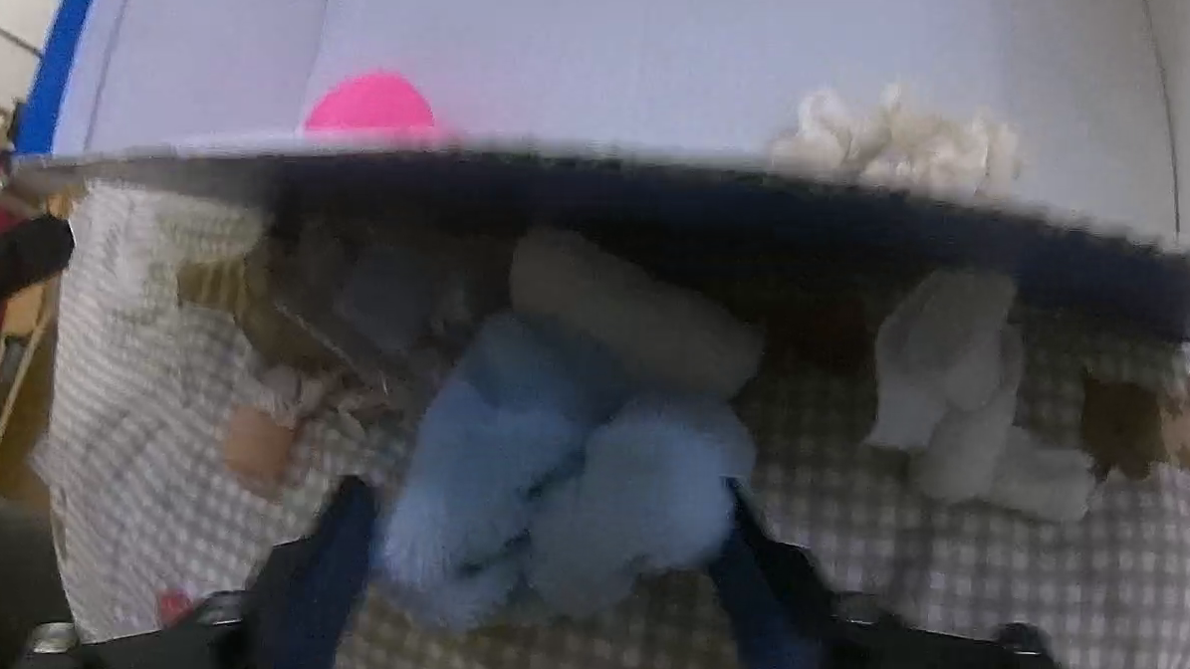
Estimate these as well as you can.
Question: In this photo, which edge of the pink heart-shaped soft toy faces toward the grey roll: right or left?
Answer: right

Question: Which direction should a lid resting on the grey roll be shifted in the image to cover the cream scrunchie instead, right or left?
Answer: right

Question: After rotating the image 360 degrees, is the cream scrunchie on the left or right of the pink heart-shaped soft toy?
Answer: right

